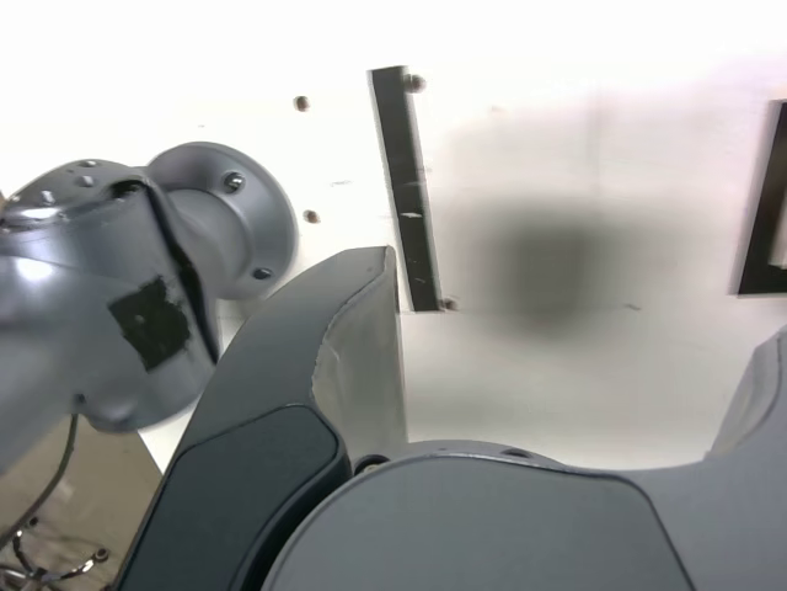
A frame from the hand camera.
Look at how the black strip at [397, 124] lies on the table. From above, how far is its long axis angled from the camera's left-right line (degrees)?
80°
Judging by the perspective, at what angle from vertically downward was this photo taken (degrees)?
33°
